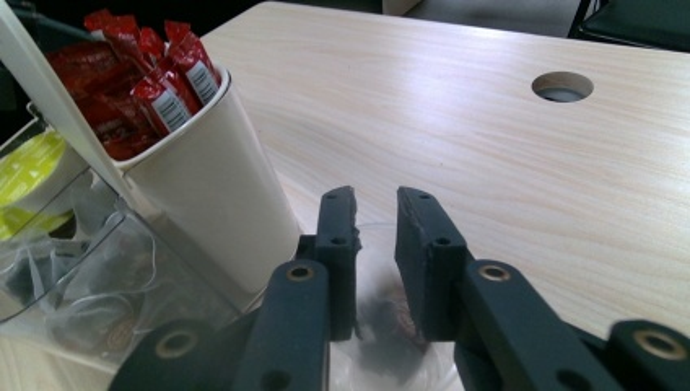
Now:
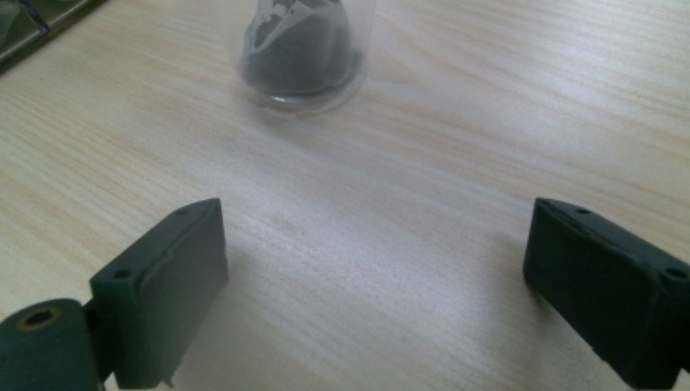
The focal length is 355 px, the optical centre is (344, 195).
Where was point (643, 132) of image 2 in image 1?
out of view
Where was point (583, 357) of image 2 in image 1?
out of view
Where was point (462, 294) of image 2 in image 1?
out of view
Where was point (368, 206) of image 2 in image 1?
out of view
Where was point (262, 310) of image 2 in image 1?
out of view
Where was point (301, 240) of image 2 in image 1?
out of view
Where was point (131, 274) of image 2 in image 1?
on the gripper
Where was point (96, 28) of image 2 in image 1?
hidden
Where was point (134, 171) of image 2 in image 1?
out of view
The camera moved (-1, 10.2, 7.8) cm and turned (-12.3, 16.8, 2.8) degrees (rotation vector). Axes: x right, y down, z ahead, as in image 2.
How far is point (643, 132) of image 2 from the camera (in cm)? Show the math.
In image 1: out of view, so can't triangulate
Depth ~ 12.9 cm
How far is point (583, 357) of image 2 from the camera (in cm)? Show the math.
In image 1: out of view, so can't triangulate
Depth ~ 9.4 cm
